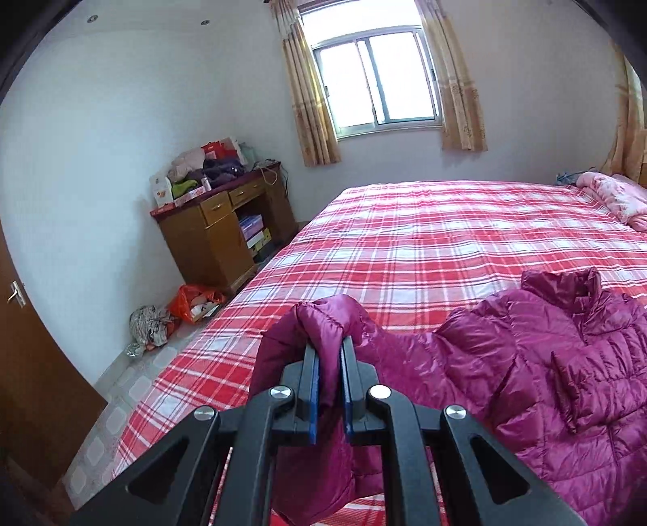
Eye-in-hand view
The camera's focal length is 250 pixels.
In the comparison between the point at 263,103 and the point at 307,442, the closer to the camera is the point at 307,442.
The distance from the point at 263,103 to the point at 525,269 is 251.6 cm.
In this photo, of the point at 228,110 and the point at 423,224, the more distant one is the point at 228,110.
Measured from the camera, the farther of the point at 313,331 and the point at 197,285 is the point at 197,285.
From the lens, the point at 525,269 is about 43.4 cm away.
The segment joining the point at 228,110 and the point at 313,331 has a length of 290.3 cm.
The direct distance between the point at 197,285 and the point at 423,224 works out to 159.2 cm.
